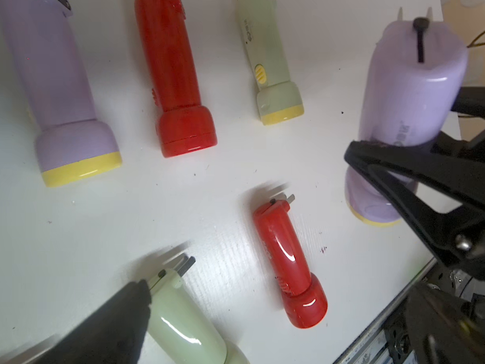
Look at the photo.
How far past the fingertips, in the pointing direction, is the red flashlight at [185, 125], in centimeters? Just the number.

13.0

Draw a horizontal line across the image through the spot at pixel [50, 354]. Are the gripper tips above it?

yes

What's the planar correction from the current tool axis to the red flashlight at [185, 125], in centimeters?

left 7.3; up 0.8

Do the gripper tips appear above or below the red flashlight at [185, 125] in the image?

below

